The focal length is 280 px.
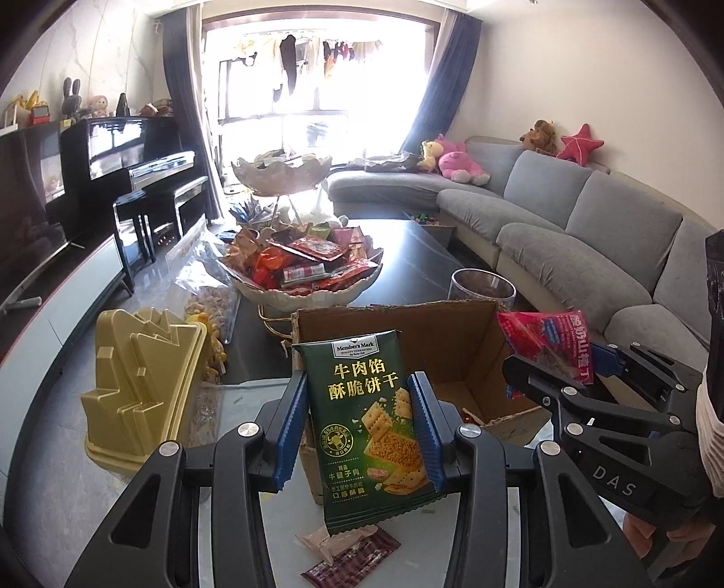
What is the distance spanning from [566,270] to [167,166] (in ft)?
7.38

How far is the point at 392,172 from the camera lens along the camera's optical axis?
1892 millimetres

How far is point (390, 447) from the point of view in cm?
10.0

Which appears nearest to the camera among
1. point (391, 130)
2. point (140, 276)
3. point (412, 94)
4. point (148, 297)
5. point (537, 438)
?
point (537, 438)

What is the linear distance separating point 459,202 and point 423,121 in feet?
4.31

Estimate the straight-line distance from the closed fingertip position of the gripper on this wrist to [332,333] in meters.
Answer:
0.15

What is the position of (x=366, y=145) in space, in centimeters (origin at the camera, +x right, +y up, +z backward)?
(10.8, 227.0, -343.7)

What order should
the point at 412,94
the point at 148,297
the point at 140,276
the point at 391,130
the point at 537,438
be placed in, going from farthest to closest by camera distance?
the point at 391,130 > the point at 412,94 > the point at 140,276 > the point at 148,297 > the point at 537,438

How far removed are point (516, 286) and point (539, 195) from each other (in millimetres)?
852

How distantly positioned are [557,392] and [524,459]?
0.188 ft

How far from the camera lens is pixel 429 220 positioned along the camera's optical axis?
1.77 metres

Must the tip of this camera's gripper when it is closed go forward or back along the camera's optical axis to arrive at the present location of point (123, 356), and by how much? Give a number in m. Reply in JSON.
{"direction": "forward", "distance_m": 0.049}

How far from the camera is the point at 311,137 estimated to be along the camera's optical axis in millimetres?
3475

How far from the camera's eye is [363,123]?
335.5 cm

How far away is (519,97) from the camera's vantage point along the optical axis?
1606mm

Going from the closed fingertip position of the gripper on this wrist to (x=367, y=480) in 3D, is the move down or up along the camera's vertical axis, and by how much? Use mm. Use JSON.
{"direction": "down", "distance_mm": 33}

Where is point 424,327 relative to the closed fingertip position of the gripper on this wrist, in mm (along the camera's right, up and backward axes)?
(72, 13, -167)

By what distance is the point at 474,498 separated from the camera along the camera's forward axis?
0.161ft

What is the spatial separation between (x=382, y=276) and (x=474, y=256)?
1.16 metres

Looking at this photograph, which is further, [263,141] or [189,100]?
[263,141]

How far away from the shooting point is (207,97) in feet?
8.04

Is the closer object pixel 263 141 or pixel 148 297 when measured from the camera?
pixel 148 297

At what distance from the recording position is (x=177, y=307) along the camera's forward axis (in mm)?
369

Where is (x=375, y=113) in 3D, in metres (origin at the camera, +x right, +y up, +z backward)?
(0.224, 2.601, -3.064)

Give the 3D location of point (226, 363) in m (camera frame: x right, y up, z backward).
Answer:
(-0.210, -0.088, -0.400)

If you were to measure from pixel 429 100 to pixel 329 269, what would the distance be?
8.384ft

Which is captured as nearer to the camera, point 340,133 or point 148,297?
point 148,297
